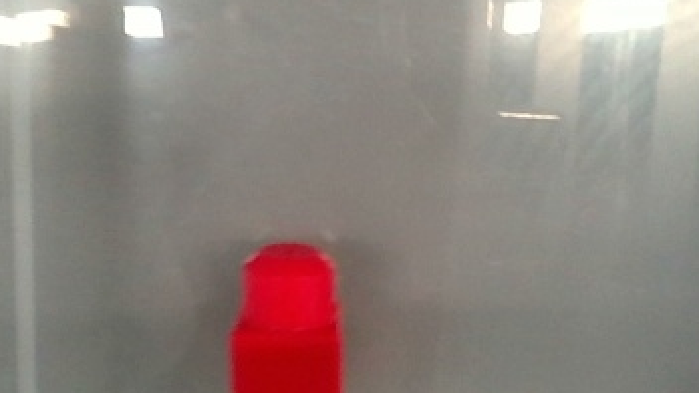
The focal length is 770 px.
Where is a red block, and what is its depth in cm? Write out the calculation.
Position in the image: (284, 344)
Edges: (231, 350), (340, 350)
Size in pixels = 340 − 231 = 109 px
True size ≈ 3.0 cm
Depth = focal length × true size / size in pixels = 770 × 3.0 / 109 = 21.2 cm
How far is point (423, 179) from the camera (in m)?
0.237
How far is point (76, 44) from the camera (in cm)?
23.8
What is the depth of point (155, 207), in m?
0.245
